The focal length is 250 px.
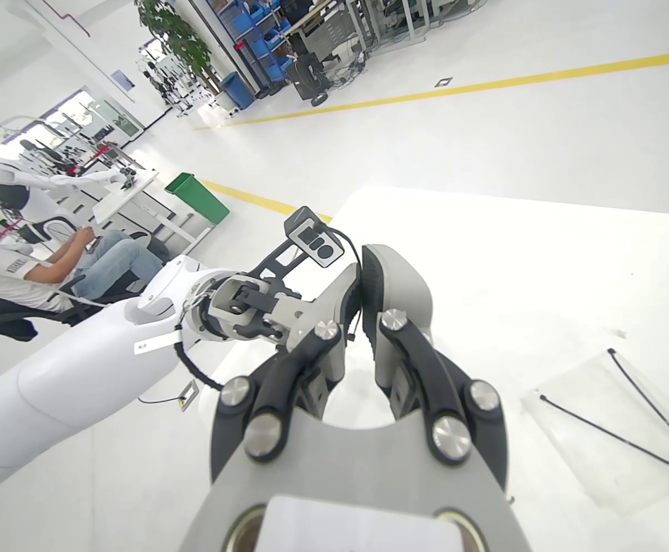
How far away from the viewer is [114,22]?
442.0 cm

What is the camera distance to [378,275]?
0.11m

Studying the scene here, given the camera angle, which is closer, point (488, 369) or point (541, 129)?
point (488, 369)

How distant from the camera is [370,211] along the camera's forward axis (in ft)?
1.80

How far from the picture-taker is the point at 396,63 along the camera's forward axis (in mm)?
2662

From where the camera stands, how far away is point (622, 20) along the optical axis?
1302 millimetres

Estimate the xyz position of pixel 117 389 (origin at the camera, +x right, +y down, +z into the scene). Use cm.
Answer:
(-20.9, 10.9, 27.3)

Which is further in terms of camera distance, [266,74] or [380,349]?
[266,74]

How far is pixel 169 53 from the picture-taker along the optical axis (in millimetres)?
4611

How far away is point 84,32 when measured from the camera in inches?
170.97

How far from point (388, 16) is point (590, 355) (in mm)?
4625

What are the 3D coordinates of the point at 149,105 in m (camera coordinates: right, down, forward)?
(-3.696, -3.471, 5.203)

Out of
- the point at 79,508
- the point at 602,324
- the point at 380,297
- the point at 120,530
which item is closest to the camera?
the point at 380,297

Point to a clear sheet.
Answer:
(604, 476)

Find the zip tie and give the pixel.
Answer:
(355,324)

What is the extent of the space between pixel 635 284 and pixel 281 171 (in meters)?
2.77

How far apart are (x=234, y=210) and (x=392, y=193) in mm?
2430

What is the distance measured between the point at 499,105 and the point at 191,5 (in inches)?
205.57

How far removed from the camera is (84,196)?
280.3 cm
